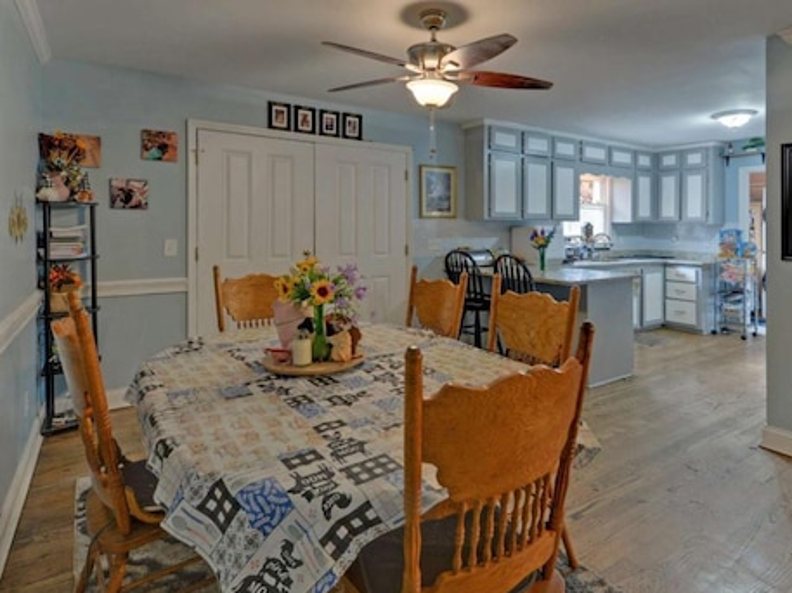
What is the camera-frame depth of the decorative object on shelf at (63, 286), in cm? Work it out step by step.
Edges: (65, 263), (65, 314)
Real span across the line of sight ≈ 31.0 cm
Span in the image = 314 − 263 = 51 px
Focal length ≈ 590 px
Distance from the camera = focal length × real span ÷ span in the image = 590 × 31.0 ÷ 51 = 358.6 cm
